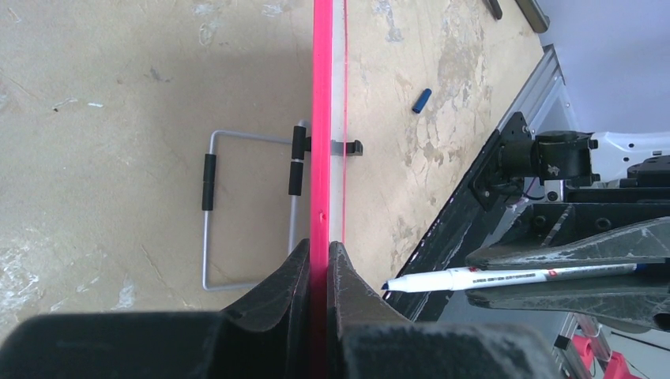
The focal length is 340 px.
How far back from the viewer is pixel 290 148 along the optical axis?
0.367m

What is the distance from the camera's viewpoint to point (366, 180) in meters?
0.431

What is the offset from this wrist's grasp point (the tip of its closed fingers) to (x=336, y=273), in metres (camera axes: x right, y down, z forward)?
(0.007, 0.000, -0.045)

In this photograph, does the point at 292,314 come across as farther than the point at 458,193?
No

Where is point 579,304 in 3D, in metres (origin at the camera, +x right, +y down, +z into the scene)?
(0.104, 0.049, 0.146)

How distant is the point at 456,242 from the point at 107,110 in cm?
48.1

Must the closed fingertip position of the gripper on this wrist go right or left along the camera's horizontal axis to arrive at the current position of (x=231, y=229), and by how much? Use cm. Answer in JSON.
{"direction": "left", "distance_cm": 10.0}

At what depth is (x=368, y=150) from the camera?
0.431m

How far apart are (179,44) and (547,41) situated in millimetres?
706

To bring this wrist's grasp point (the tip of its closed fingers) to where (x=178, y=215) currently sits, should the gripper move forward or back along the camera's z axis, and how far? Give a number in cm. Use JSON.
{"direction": "forward", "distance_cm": 15.8}

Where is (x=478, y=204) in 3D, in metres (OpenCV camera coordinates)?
(0.231, 0.021, 0.567)

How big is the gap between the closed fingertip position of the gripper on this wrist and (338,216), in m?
0.259

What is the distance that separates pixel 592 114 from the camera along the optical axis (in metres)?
0.738

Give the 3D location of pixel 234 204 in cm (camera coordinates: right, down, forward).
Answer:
(-10.5, 1.1, 33.5)

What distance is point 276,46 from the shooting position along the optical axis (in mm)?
352

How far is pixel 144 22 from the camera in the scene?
28.4 centimetres

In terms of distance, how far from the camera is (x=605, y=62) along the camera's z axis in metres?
0.652

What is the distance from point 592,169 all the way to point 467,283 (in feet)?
1.401

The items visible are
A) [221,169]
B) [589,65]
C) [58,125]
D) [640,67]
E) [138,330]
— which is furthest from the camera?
[589,65]

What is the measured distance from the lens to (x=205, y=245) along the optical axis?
0.320m

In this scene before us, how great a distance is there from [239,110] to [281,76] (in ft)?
0.198

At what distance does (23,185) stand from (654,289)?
38.2 cm

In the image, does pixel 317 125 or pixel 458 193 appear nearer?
pixel 317 125

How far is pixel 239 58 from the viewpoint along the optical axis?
0.331 metres

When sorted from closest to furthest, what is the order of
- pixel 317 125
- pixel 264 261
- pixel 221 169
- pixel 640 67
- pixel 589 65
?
pixel 317 125, pixel 221 169, pixel 264 261, pixel 640 67, pixel 589 65

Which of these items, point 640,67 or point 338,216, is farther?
point 640,67

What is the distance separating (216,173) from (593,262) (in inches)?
11.58
